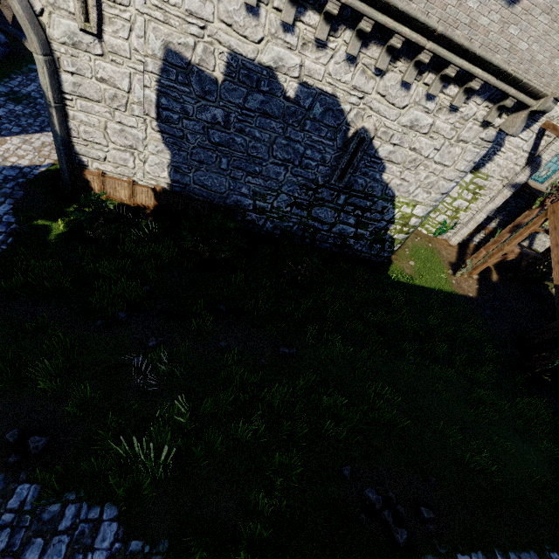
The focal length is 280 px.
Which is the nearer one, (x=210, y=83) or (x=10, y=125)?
(x=210, y=83)

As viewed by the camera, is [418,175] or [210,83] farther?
[418,175]

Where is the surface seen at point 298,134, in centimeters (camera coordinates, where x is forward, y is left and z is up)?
(975, -66, 504)

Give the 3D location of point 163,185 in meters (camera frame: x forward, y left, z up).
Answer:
(10.89, 4.51, 3.66)

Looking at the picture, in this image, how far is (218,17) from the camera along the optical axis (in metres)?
7.36

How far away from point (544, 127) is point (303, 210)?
42.7 ft

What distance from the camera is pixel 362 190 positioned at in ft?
38.1

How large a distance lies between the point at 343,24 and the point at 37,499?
12.5 metres

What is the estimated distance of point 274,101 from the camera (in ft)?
29.3

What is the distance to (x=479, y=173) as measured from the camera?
52.6 ft

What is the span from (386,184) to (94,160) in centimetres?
1107

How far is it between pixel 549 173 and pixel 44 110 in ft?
88.6

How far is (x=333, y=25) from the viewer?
300 inches

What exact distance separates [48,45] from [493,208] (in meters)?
21.6

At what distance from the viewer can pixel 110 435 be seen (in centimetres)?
562

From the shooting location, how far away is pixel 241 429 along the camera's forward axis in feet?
20.6

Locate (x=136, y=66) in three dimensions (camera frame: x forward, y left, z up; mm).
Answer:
(8016, 4095, 6099)

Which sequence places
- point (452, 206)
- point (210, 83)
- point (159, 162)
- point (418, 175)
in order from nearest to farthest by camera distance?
1. point (210, 83)
2. point (159, 162)
3. point (418, 175)
4. point (452, 206)

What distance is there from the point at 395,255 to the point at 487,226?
820 cm

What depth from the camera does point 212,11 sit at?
287 inches

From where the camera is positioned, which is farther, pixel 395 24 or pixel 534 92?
pixel 534 92

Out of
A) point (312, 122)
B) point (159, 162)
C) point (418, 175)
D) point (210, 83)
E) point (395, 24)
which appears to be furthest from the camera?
point (418, 175)

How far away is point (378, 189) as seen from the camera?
11617 millimetres
